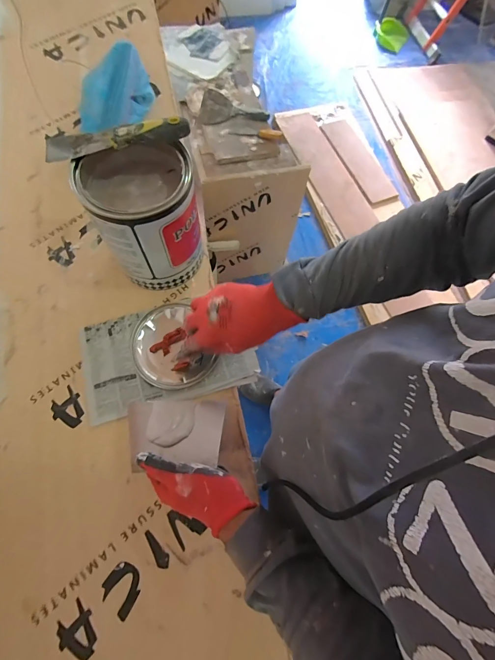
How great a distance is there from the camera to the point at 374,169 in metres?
1.89

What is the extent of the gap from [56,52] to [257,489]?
113.1 centimetres

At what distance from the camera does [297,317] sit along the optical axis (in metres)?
0.39

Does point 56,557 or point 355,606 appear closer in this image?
point 355,606

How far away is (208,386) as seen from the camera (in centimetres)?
53.7

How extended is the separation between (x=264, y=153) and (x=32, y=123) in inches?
24.90

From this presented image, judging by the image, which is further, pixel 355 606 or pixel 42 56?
pixel 42 56

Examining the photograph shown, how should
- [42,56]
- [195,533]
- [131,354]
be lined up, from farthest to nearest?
1. [42,56]
2. [131,354]
3. [195,533]

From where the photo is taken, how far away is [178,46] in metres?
1.17

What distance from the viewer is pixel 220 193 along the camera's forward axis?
105.9cm

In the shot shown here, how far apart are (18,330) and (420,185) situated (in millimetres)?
2111

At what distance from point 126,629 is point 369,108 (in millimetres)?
2723

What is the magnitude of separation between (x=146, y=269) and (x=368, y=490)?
0.45 metres

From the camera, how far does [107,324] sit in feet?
1.84

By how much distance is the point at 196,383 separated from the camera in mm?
535

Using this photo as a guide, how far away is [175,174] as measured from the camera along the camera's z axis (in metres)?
0.50

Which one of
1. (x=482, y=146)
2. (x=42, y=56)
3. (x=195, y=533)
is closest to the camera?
(x=195, y=533)

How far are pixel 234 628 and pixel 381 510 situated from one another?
0.39 m

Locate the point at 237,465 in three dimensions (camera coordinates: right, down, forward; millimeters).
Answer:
(-15, 217, 503)

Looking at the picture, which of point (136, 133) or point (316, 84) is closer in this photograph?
point (136, 133)

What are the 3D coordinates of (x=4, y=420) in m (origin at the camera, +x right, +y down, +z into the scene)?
(-0.390, 0.146, 0.504)

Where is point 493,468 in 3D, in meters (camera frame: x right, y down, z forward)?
(0.135, 0.076, 0.173)

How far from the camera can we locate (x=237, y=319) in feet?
1.31
